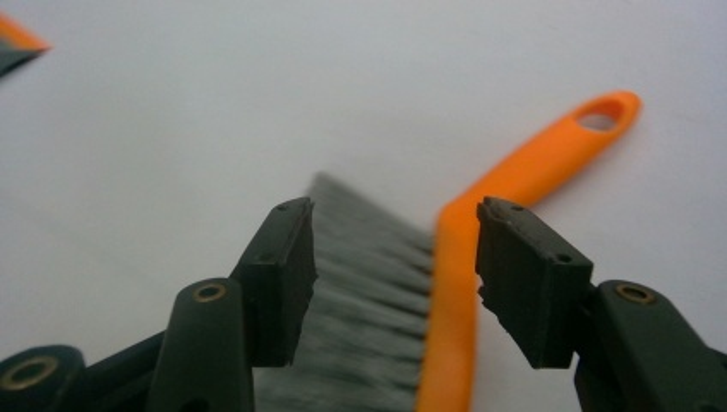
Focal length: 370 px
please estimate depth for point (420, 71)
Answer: About 22 centimeters
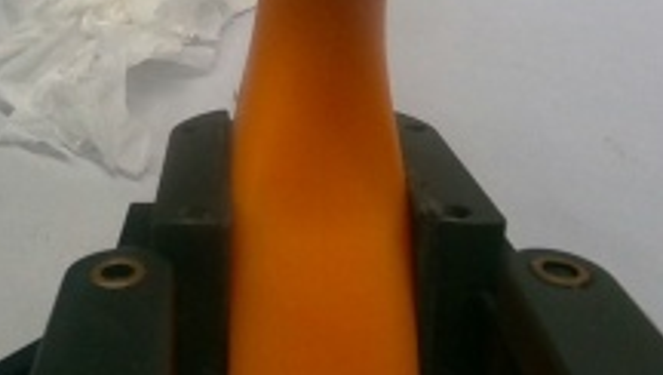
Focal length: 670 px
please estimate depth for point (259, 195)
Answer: About 8 centimeters
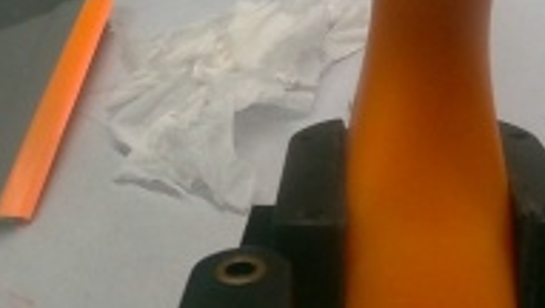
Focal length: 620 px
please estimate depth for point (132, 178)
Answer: About 32 centimeters
